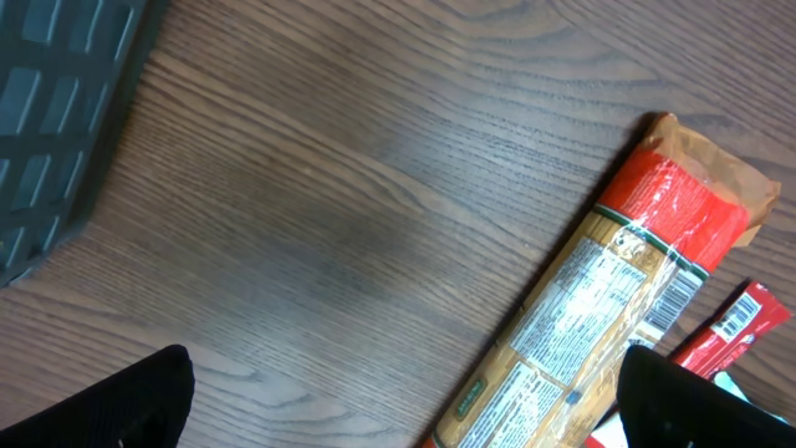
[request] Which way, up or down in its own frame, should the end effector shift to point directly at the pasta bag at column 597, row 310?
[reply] You'd move down.
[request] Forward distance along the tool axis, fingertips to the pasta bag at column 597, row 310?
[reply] I'd say 0.118m.
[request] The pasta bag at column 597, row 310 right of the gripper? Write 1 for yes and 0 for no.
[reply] 1
